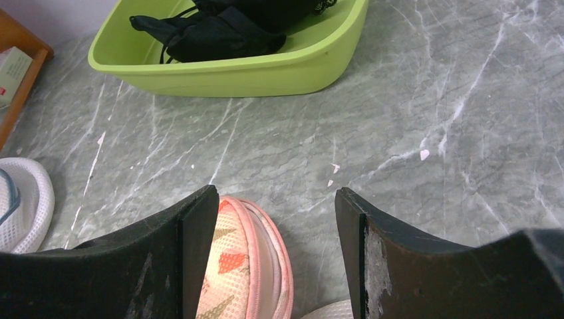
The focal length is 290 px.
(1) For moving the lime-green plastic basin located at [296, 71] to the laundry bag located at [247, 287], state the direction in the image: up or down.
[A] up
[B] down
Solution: B
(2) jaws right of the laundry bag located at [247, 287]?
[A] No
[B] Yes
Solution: B
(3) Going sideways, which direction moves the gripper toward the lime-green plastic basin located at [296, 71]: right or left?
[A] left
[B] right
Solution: B
